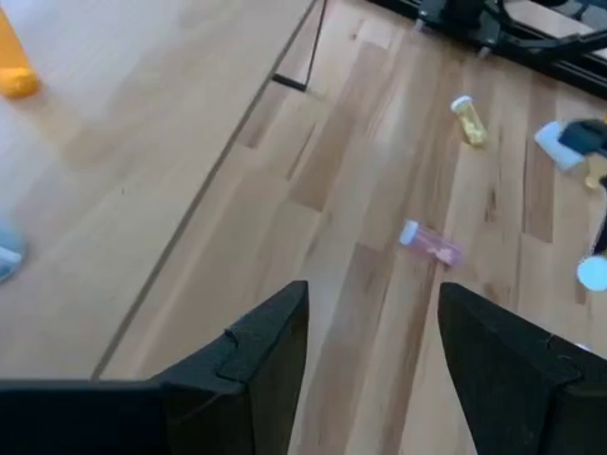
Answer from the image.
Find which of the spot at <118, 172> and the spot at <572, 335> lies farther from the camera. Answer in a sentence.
The spot at <572, 335> lies farther out.

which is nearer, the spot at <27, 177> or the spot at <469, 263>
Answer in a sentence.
The spot at <27, 177> is nearer.

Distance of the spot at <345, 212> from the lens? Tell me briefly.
Roughly 17.1 in.

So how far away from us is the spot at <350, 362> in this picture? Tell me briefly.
Close to 14.3 in.

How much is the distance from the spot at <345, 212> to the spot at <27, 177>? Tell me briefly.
10.9 in

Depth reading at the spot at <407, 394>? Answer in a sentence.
Its depth is about 14.1 in.

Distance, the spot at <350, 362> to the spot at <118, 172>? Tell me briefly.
Somewhere around 9.6 in.

